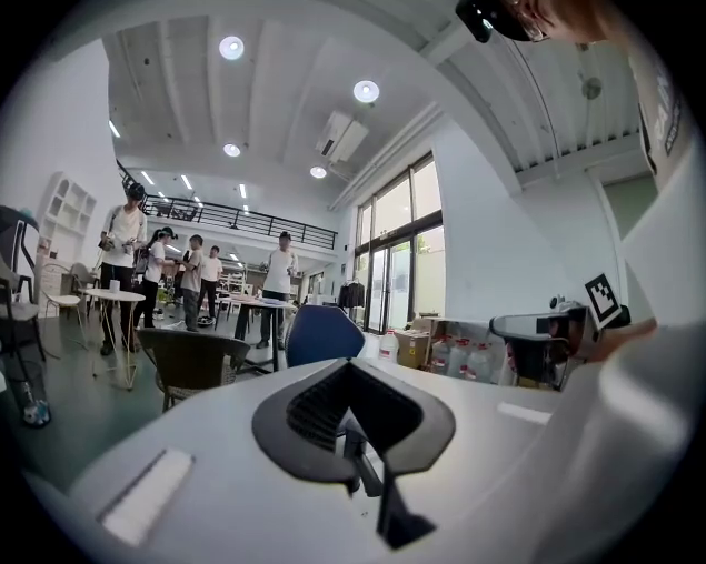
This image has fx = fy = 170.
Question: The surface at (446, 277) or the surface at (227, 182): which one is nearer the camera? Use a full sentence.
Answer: Comparing the surface at (446, 277) and the surface at (227, 182), the smaller distance from the camera belongs to the surface at (446, 277).

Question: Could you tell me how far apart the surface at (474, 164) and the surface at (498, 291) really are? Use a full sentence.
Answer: The distance separating the surface at (474, 164) and the surface at (498, 291) is roughly 2.15 m.

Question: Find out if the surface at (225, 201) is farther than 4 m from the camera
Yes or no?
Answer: yes

